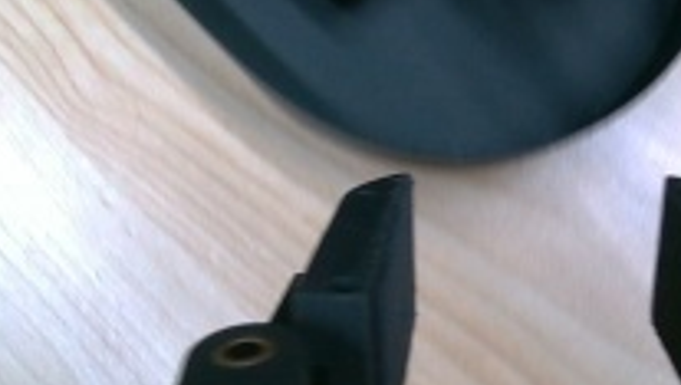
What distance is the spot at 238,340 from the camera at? 7.7 cm
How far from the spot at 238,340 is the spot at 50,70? 16.5 cm
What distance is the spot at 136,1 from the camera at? 21.8 cm
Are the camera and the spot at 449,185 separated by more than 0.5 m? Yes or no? no
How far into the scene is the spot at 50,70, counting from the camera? 21.8 cm
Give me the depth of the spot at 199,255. 21.4 cm
